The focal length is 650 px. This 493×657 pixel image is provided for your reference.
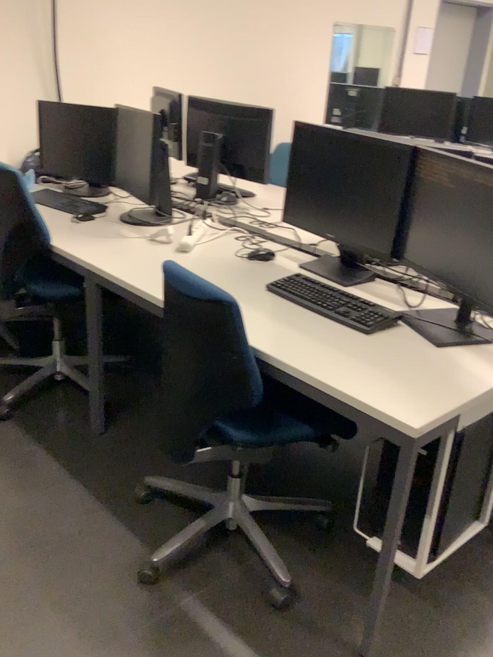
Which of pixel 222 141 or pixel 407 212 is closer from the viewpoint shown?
pixel 407 212

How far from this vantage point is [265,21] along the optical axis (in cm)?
455

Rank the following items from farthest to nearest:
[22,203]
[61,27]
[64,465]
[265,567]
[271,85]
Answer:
1. [271,85]
2. [61,27]
3. [22,203]
4. [64,465]
5. [265,567]

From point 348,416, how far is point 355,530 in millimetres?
450

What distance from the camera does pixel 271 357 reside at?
1.75 metres

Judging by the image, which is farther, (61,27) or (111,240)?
(61,27)

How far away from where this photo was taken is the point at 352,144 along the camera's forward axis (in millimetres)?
2206

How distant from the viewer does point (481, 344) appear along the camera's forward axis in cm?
189

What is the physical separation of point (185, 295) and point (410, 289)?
99 cm

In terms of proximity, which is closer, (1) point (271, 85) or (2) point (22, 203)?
(2) point (22, 203)

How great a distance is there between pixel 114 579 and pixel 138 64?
3.20 m

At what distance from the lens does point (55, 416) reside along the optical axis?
2.72 meters

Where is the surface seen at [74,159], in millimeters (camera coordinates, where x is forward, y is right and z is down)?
(3436, -908, -888)

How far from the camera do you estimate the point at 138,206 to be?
3.17m

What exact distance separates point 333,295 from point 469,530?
0.83m

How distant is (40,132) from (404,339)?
261cm

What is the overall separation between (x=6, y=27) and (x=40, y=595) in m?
2.91

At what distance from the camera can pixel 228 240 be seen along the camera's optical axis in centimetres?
274

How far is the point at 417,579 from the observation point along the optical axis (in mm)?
2017

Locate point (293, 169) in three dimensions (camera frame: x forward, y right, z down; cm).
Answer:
(242, 17, -59)

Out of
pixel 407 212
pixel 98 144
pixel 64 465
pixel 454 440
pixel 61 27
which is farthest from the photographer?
pixel 61 27

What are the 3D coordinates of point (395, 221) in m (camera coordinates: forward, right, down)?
(2.13, 0.48, -0.34)

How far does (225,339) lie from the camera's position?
1645 millimetres
